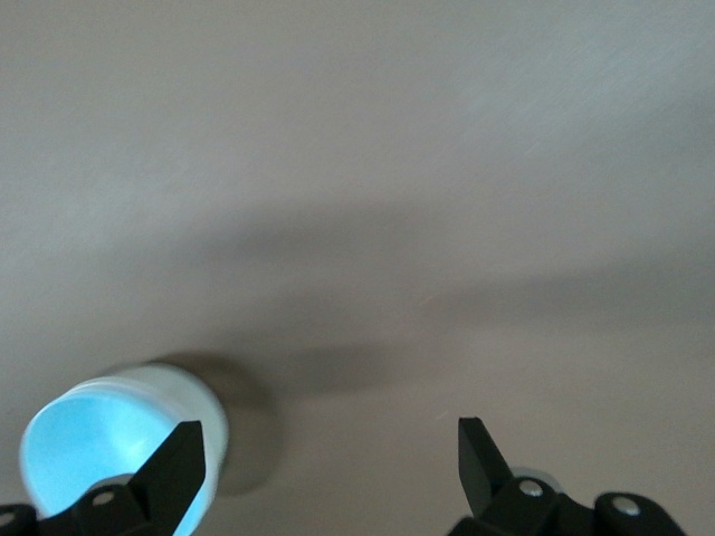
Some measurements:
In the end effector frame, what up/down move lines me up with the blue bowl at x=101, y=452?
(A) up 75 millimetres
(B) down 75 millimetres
B
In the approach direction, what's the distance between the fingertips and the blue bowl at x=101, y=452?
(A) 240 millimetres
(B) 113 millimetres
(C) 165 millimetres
B
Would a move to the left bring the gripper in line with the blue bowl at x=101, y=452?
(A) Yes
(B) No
A
